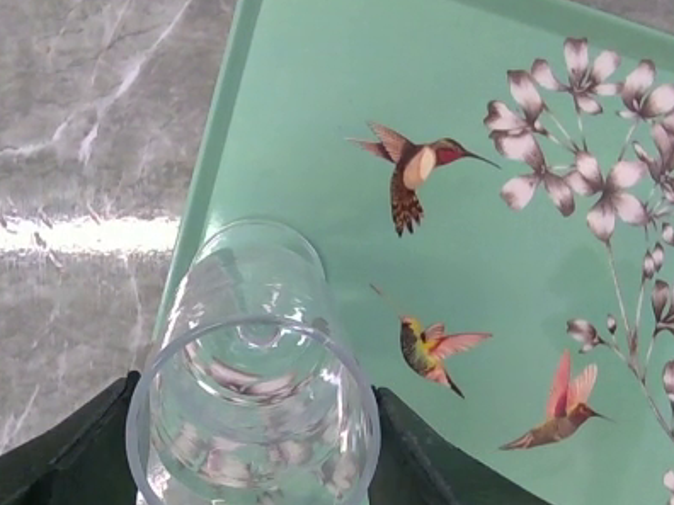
Between the spot at pixel (x=116, y=444) and the spot at pixel (x=113, y=286), which is at greater depth?
a. the spot at pixel (x=113, y=286)
b. the spot at pixel (x=116, y=444)

a

Depth reading at the spot at pixel (x=402, y=218)?
a. 0.644 m
b. 1.109 m
c. 0.374 m
d. 0.218 m

c

How far does the spot at pixel (x=615, y=283) lie from the point of view of this shot?
a. 0.048 m
b. 0.096 m
c. 0.395 m
d. 0.195 m

c

